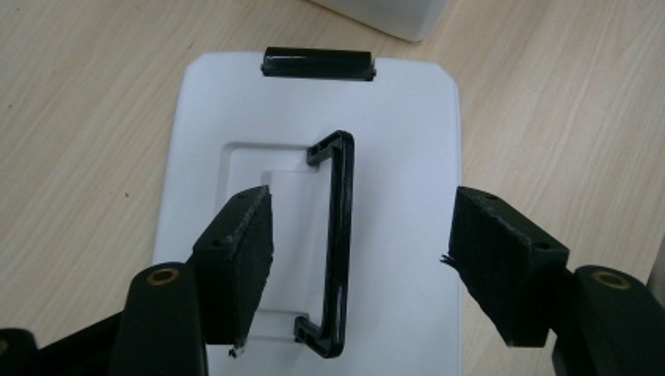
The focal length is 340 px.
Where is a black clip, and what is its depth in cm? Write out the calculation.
Pixel: (317, 63)
Edges: (262, 61), (374, 66)
Span in the image = sqrt((374 - 262)^2 + (66 - 61)^2) = 112 px
Actual span: about 6.8 cm
Distance = focal length * actual span / span in the image = 340 * 6.8 / 112 = 20.6 cm
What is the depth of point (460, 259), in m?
0.096
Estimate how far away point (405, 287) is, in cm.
18.6
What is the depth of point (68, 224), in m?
0.224
